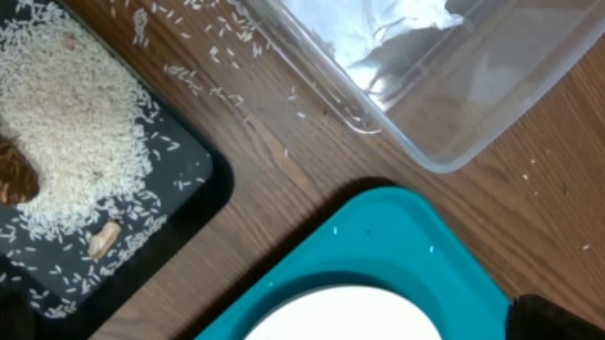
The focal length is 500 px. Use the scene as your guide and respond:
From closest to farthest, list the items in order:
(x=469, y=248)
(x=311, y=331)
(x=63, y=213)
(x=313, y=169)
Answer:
(x=63, y=213)
(x=313, y=169)
(x=311, y=331)
(x=469, y=248)

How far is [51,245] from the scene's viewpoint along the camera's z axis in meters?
0.328

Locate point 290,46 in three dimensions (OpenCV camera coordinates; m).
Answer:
(-0.009, -0.085, 0.337)

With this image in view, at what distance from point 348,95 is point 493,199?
0.158m

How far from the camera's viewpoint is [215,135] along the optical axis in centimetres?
34.2

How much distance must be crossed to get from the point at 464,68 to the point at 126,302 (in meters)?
0.295

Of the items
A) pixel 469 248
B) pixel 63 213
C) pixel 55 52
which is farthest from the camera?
pixel 469 248

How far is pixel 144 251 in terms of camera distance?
346 mm

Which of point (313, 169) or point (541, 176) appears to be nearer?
point (313, 169)

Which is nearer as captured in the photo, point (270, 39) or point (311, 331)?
point (270, 39)

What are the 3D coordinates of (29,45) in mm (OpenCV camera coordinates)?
(-168, -77, 292)

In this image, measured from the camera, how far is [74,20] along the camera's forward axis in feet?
0.972

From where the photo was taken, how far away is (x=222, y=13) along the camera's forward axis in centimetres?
32.2

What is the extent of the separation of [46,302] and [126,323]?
0.057 metres

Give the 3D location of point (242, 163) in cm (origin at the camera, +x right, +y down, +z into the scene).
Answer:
(-4.3, -0.5, 35.2)

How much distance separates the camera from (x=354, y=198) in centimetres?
36.8

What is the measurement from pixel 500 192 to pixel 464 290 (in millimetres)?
86

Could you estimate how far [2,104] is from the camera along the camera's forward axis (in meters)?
0.296

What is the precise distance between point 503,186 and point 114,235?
30.3cm

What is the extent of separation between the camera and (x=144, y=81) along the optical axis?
1.031 feet

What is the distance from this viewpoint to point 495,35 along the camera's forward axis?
0.352 m

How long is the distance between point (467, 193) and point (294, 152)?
148mm
